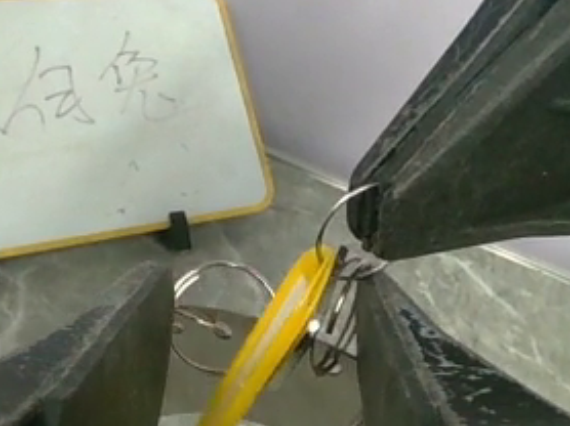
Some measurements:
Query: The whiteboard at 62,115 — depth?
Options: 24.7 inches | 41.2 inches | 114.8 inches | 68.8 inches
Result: 24.7 inches
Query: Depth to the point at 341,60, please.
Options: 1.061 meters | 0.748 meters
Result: 0.748 meters
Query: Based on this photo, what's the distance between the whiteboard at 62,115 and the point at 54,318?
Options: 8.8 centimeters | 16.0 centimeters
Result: 16.0 centimeters
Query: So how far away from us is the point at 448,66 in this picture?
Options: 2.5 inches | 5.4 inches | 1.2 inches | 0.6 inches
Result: 5.4 inches
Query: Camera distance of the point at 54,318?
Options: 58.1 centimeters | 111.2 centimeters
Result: 58.1 centimeters
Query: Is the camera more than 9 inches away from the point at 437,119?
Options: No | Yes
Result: No
